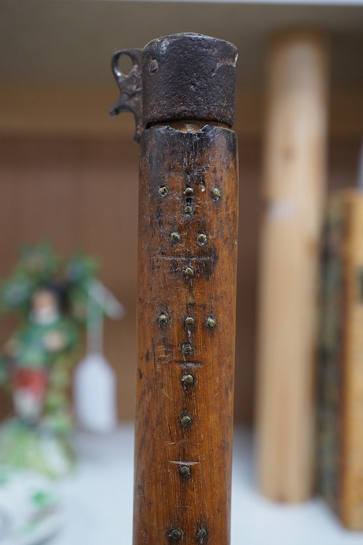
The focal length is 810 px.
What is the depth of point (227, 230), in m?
0.244
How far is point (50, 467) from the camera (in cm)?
43.6
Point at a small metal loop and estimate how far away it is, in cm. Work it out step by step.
Location: (129, 88)
Edge pixels: (125, 49), (135, 141)
Apparent size = √((135 - 125)² + (141 - 49)²) = 93 px
Physical size ≈ 2.9 cm
Distance = focal length · physical size / apparent size = 810 · 2.9 / 93 = 25.3 cm
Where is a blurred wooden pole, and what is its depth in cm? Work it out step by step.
Location: (289, 263)
Edge pixels: (282, 499), (300, 31)
Apparent size = √((300 - 282)² + (499 - 31)²) = 468 px
Physical size ≈ 23.6 cm
Distance = focal length · physical size / apparent size = 810 · 23.6 / 468 = 40.8 cm
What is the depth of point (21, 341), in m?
0.448
